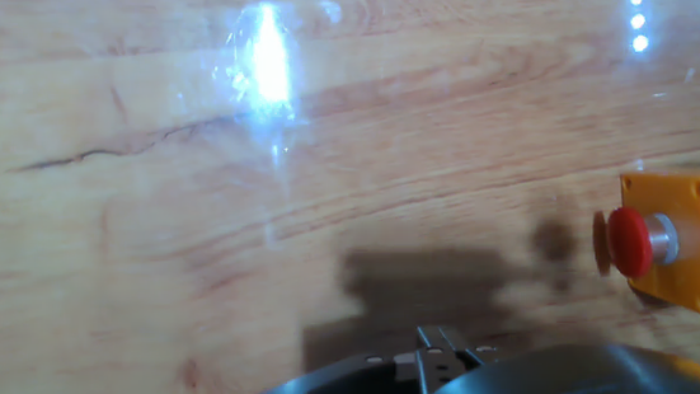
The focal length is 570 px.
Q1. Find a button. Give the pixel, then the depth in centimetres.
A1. [629, 242], 31.8 cm

